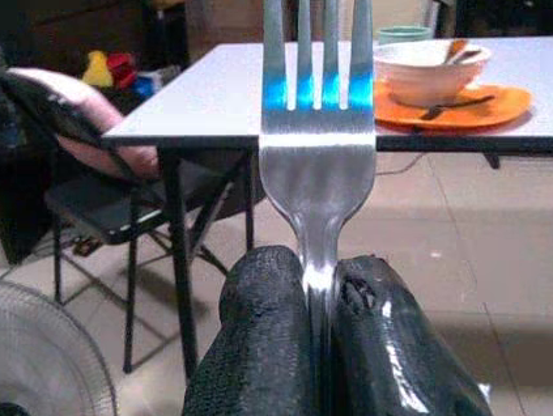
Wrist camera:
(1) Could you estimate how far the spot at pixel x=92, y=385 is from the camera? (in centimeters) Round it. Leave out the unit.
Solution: 79
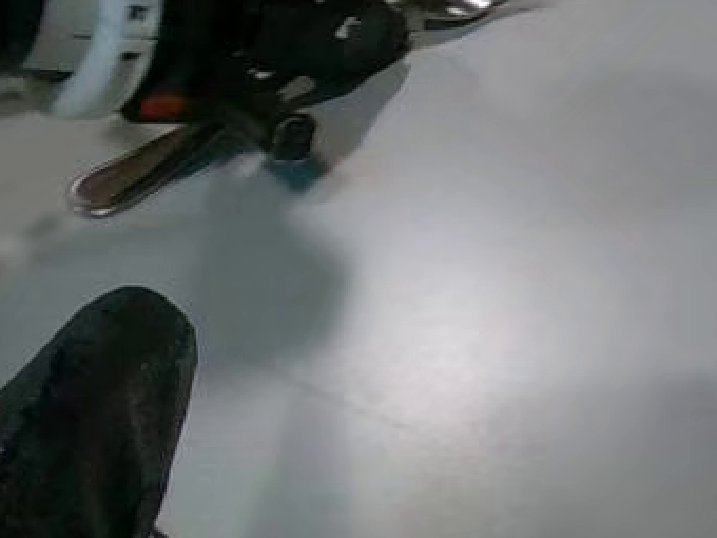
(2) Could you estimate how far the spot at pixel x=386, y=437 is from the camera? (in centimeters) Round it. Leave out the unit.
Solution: 19
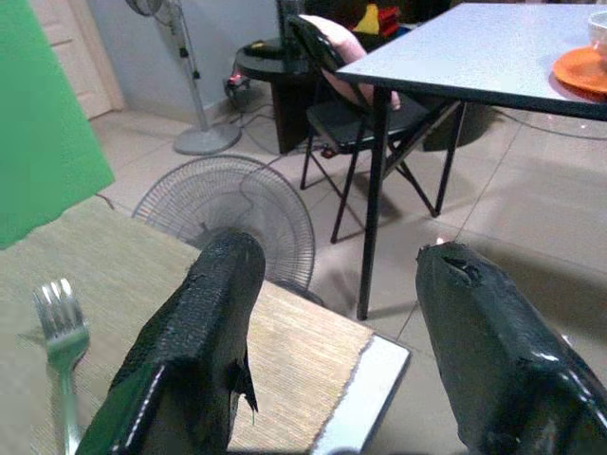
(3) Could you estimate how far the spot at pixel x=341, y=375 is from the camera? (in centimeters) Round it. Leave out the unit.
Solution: 21
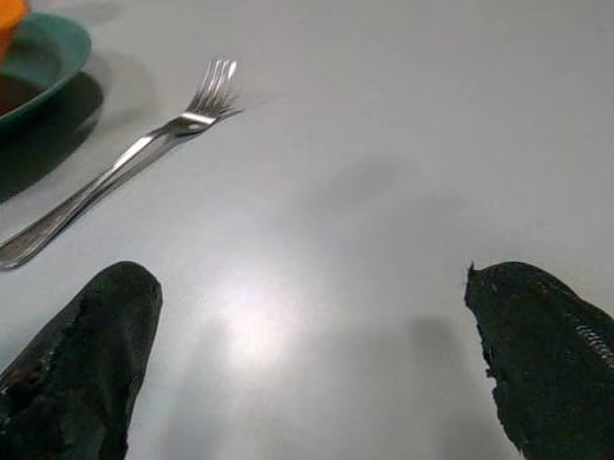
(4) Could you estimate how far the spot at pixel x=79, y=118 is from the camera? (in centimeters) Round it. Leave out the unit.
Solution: 25
